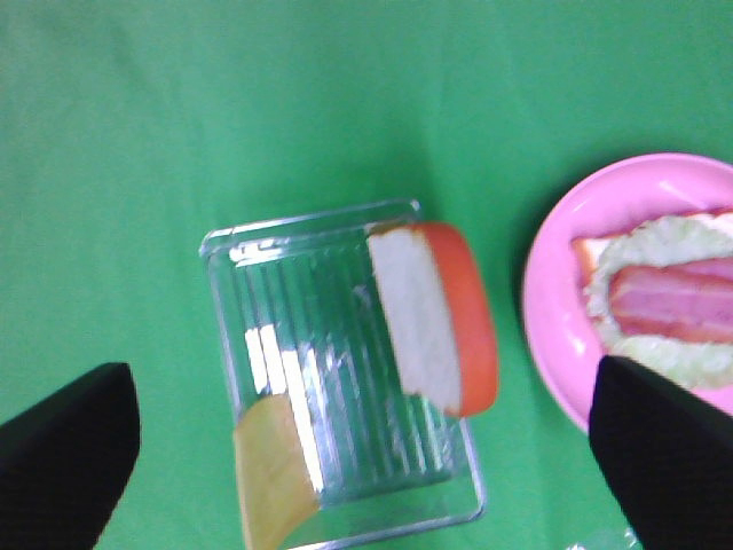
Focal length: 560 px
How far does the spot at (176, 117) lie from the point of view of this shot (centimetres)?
About 38.9 centimetres.

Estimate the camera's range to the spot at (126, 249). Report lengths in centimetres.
About 37.9 centimetres.

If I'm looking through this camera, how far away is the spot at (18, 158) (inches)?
About 15.0 inches.

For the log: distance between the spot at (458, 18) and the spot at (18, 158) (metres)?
About 0.316 metres.

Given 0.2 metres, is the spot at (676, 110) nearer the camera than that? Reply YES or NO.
NO.

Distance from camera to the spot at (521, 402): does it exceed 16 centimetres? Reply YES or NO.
YES.

